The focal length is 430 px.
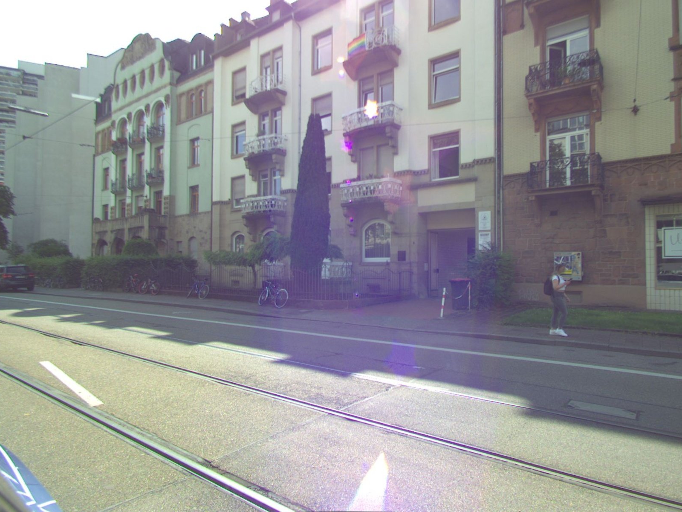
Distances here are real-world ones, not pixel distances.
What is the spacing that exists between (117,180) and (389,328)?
3541 cm

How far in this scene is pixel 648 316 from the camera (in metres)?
11.4

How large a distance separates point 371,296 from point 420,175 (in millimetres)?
6315

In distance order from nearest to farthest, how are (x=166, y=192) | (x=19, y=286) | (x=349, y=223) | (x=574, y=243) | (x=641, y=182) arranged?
(x=641, y=182)
(x=574, y=243)
(x=349, y=223)
(x=19, y=286)
(x=166, y=192)

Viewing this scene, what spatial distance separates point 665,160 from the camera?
1385cm

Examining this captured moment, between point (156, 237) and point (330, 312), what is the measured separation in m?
21.9

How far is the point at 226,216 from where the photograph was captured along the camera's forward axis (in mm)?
28959

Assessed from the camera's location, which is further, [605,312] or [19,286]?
[19,286]

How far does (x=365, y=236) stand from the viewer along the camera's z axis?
21.4m

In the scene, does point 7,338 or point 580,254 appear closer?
point 7,338

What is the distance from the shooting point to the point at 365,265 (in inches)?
824

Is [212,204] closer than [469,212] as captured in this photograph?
No

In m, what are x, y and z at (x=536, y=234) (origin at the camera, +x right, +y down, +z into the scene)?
(7.58, -0.82, 16.34)

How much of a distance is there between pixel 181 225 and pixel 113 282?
25.5ft

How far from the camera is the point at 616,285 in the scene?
47.9 feet

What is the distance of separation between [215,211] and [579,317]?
23.8 metres

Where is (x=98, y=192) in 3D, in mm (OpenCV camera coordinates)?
(-23407, -5969, 41604)

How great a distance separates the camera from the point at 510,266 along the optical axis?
1607 cm

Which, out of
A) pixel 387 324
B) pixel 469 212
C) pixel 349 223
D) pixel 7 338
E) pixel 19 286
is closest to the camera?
pixel 7 338

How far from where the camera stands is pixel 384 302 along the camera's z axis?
1725 centimetres

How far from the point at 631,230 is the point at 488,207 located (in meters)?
4.98

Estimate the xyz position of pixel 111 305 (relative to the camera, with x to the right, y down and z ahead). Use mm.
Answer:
(-9761, 2046, 18300)

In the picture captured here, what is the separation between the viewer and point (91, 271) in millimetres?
27501
